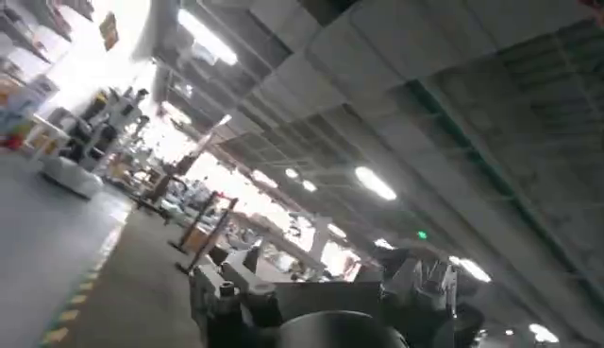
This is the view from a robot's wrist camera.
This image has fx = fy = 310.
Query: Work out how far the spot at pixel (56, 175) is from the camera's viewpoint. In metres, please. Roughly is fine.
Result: 4.4 m
